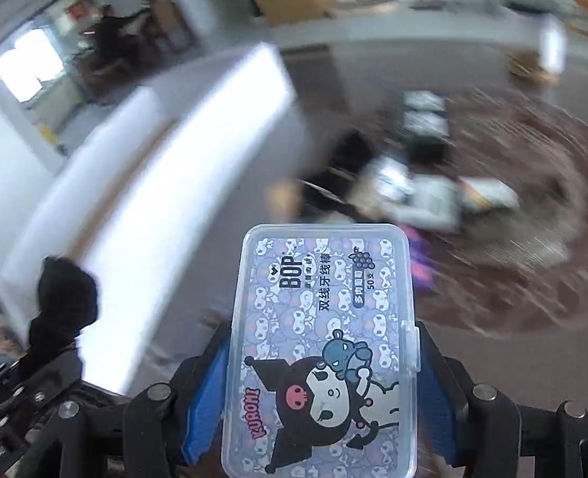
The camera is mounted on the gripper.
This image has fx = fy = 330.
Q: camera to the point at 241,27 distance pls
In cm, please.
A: 310.9 centimetres
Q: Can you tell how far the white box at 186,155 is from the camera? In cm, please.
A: 33.9 centimetres
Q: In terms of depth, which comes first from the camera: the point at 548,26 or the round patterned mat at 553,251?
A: The round patterned mat at 553,251
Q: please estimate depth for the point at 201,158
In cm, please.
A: 36.0 centimetres
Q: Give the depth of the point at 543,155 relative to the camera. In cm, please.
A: 25.9 centimetres
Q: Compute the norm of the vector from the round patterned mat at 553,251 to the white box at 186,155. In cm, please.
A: 36.6 centimetres
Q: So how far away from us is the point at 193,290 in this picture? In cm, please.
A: 31.8 centimetres
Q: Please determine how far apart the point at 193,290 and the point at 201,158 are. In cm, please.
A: 15.0 centimetres
